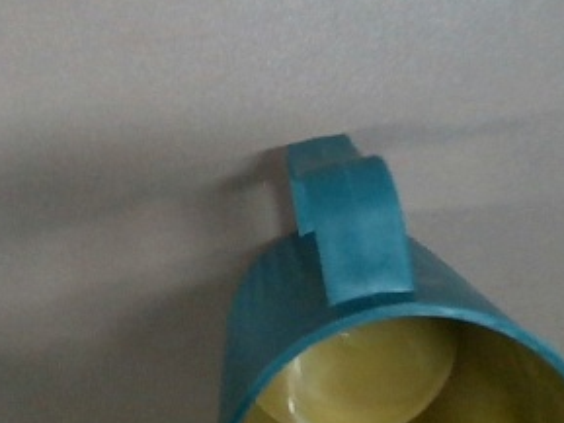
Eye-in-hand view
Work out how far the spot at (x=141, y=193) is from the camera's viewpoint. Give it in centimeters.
22.9cm from the camera.
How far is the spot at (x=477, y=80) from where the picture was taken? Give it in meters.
0.228m.
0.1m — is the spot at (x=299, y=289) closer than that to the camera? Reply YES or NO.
NO
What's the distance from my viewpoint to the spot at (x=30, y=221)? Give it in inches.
It's roughly 9.0in from the lens.
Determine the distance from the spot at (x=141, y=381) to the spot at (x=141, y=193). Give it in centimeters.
The distance is about 6.2cm.
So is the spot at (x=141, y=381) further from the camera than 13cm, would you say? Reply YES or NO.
YES
